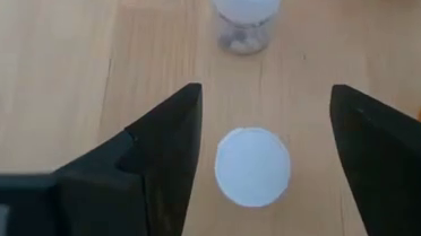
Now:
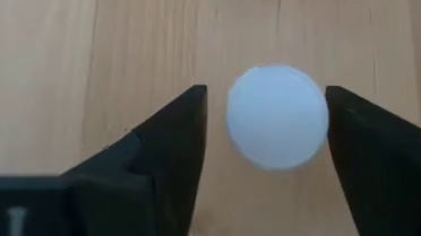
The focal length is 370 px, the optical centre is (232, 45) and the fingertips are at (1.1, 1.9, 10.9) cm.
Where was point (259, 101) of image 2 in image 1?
[242, 153]
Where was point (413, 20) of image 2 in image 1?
[369, 86]
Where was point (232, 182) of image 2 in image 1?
[217, 218]
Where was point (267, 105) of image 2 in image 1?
[248, 157]
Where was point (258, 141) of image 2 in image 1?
[239, 184]
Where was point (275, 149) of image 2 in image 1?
[251, 190]
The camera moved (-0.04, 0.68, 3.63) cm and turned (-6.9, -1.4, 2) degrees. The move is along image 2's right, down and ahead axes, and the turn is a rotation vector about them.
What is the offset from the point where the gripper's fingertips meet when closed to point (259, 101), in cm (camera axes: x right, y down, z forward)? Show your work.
Match in image 1: (242, 153)
Lens distortion: small
Corrected for the turn = (242, 153) rotated by (6.9, 1.4, -2) degrees = (254, 106)
Parallax in x = 254 − 259 = -5 px, too small to triangulate
Depth by eye ≈ 9.3 cm
Right of the camera = (x − centre x) × depth / focal length = (259 − 232) × 9.3 / 370 = 0.7 cm
Down from the camera = (y − centre y) × depth / focal length = (101 − 45) × 9.3 / 370 = 1.4 cm
Offset = (right, down, depth) − fingertips = (0.7, 1.4, 9.3) − (1.1, 1.9, 10.9) = (-0.4, -0.5, -1.6) cm
Between the fingers? yes
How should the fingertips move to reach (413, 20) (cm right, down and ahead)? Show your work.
Match in image 1: (369, 86)
Lens distortion: small
Corrected for the turn = (369, 86) rotated by (6.9, 1.4, -2) degrees = (379, 36)
Parallax in x = 379 − 413 = -34 px
Pixels from centre = 379 − 232 = 147 px
Depth = (focal length × move right − pixels from centre × move ahead) / parallax = (370 × (-0.04) − 147 × 3.63) / (-34) = (-14.8 − 533.61) / (-34) = -548.41 / (-34) = 16.1 cm
Right of the camera = (x − centre x) × depth / focal length = (413 − 232) × 16.1 / 370 = 7.9 cm
Down from the camera = (y − centre y) × depth / focal length = (20 − 45) × 16.1 / 370 = -1.1 cm
Offset = (right, down, depth) − fingertips = (7.9, -1.1, 16.1) − (1.1, 1.9, 10.9) = (6.8, -3.0, 5.2) cm
Between the fingers? no
